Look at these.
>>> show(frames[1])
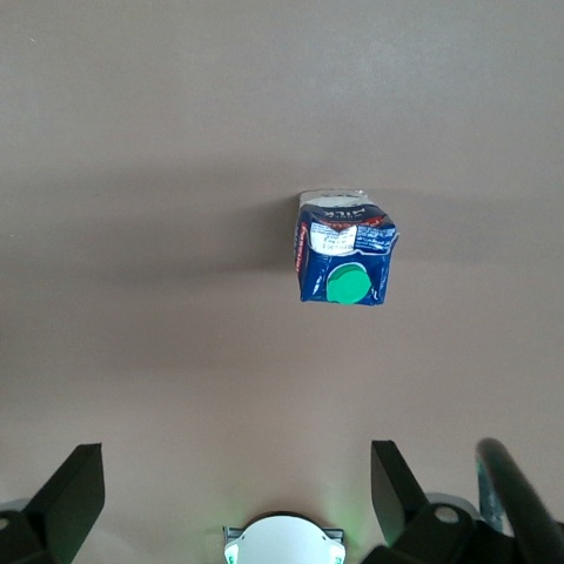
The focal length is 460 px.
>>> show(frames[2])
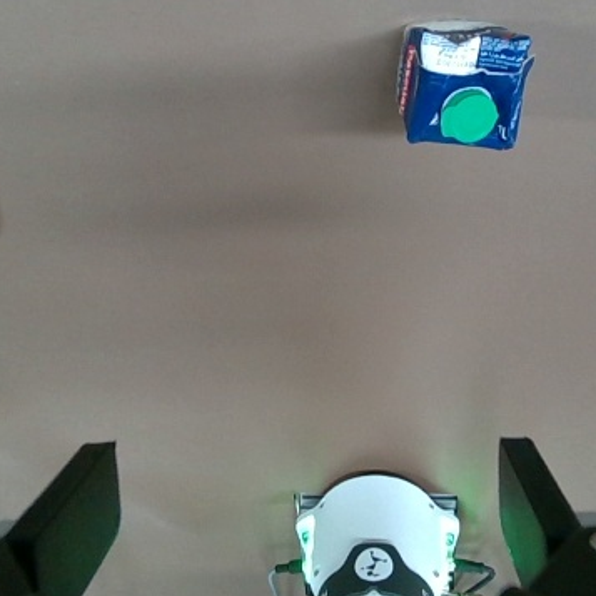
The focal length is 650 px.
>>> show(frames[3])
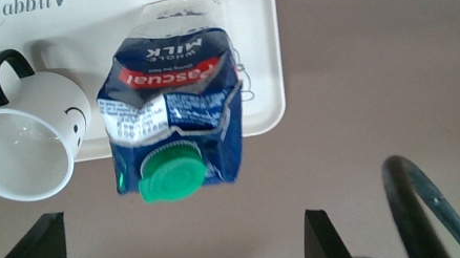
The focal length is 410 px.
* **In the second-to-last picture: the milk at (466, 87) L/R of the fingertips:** right
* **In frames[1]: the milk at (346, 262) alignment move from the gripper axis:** right: 0.071 m; up: 0.055 m
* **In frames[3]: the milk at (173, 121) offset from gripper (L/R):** left: 0.007 m
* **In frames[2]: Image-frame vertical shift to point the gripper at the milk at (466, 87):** up
